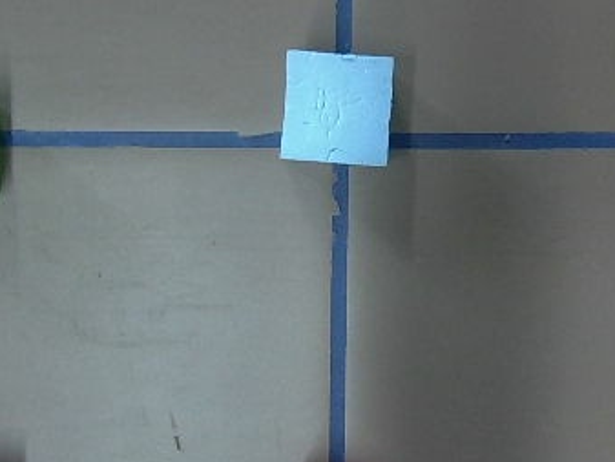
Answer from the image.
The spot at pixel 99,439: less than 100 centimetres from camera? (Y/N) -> Y
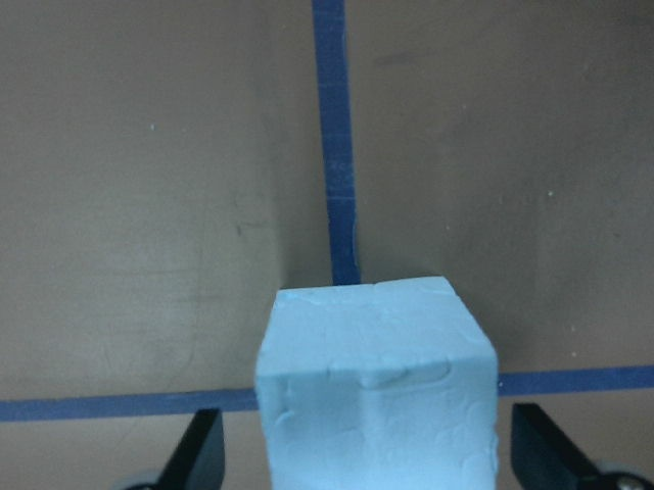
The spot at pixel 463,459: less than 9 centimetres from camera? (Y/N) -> N
